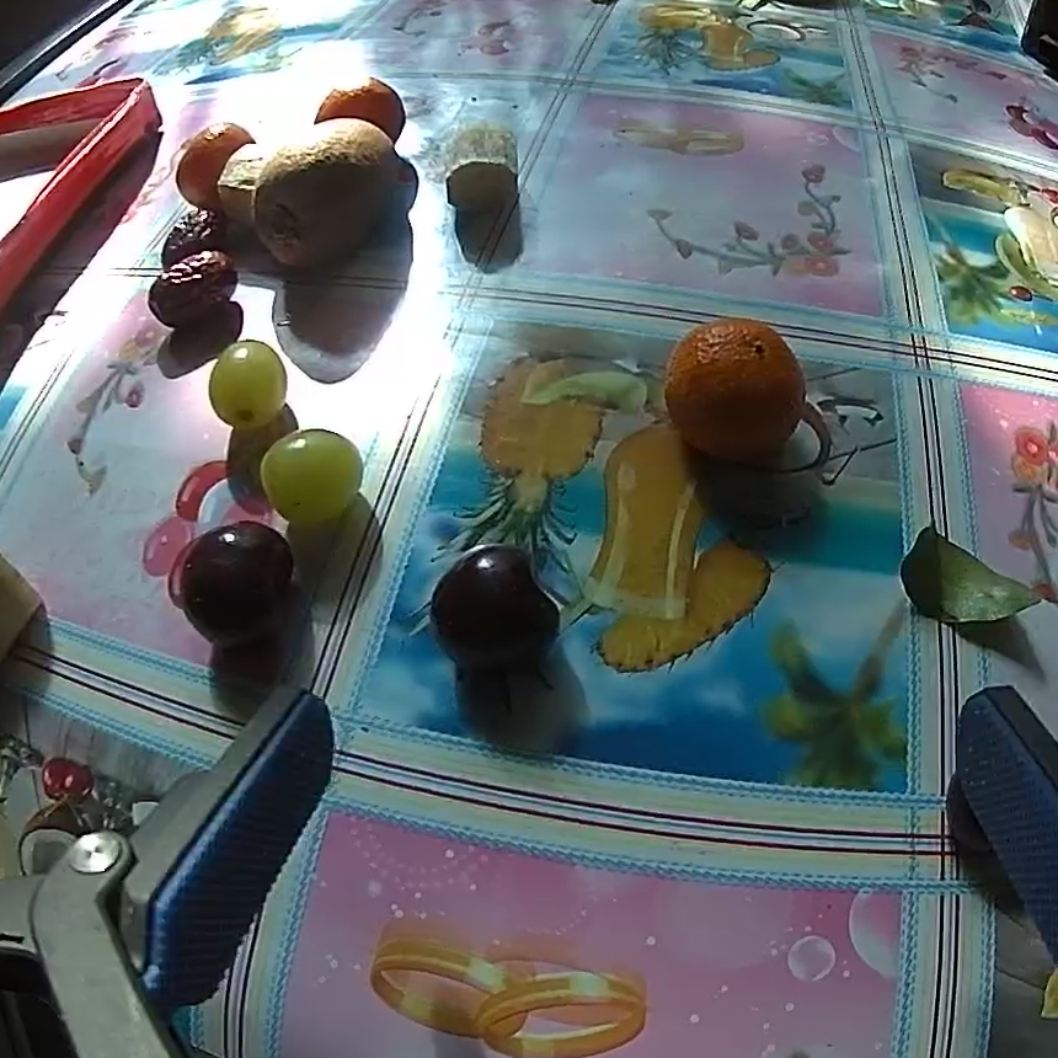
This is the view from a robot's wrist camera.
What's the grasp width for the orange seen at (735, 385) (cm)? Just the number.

3.5

